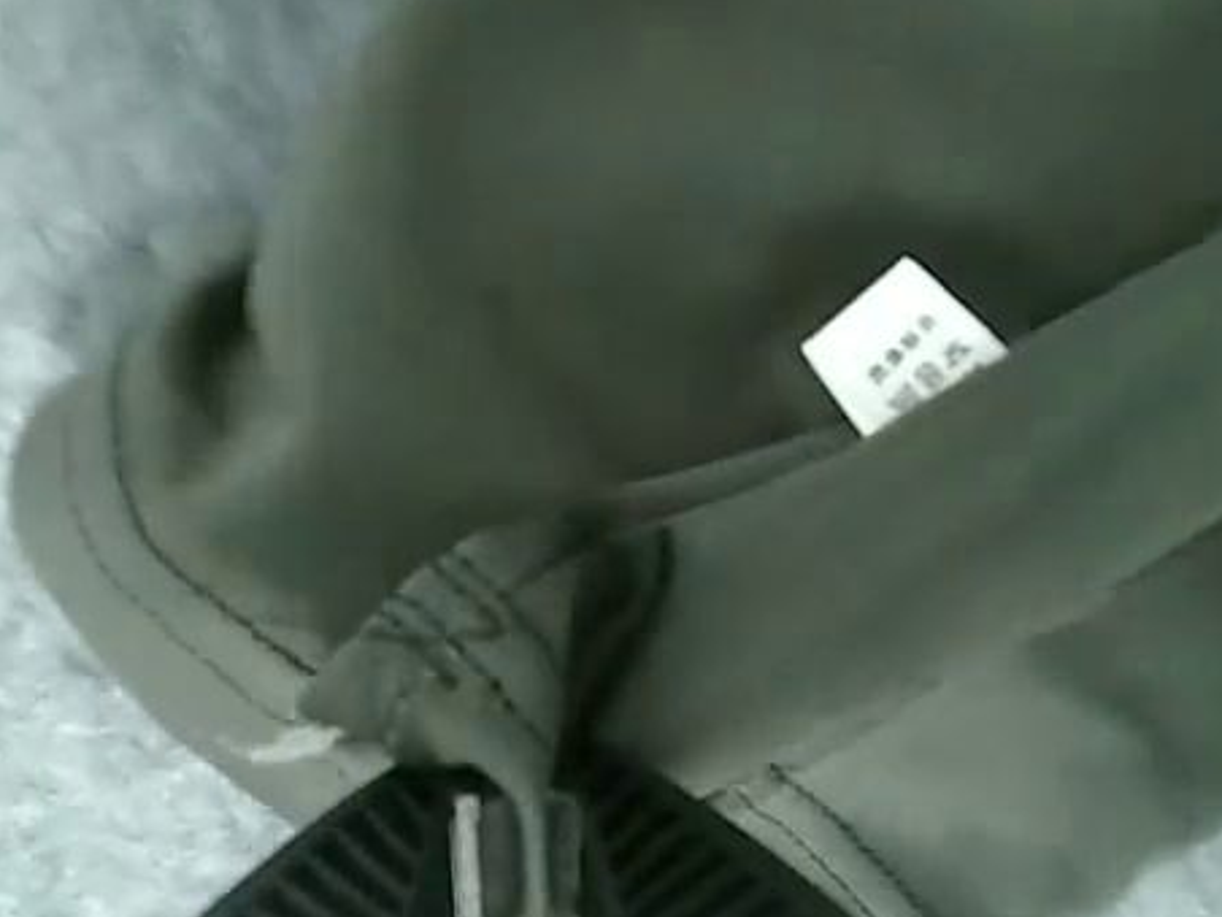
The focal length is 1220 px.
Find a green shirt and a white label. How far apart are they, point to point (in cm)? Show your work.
Green shirt: pixel (815, 220), depth ≈ 14.3 cm
White label: pixel (904, 347), depth ≈ 14.6 cm
Offset across the image ≈ 1.8 cm
Depth offset = 14.6 - 14.3 = 0.3 cm
Distance = √(offset across the image² + depth offset²) = √(1.8² + 0.3²) = 1.8 cm
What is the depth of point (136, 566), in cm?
14.5
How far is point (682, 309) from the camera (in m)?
0.146
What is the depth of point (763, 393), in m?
0.151
